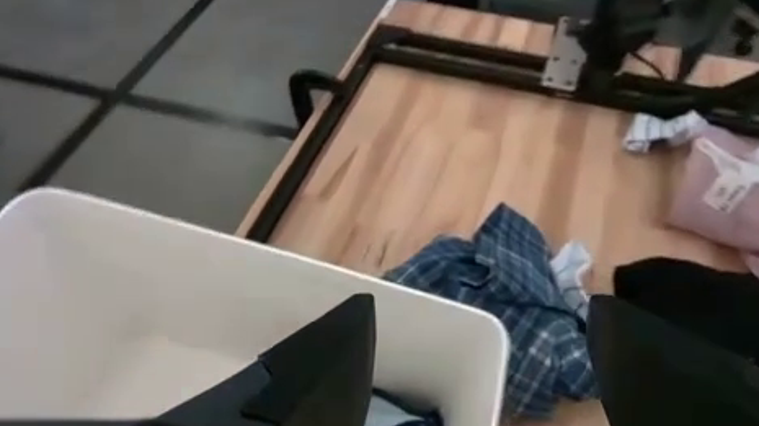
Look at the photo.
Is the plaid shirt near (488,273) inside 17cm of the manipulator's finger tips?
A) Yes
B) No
B
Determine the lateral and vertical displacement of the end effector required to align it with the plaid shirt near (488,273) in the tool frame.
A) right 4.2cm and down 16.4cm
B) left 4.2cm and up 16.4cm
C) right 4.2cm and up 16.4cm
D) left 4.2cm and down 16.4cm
A
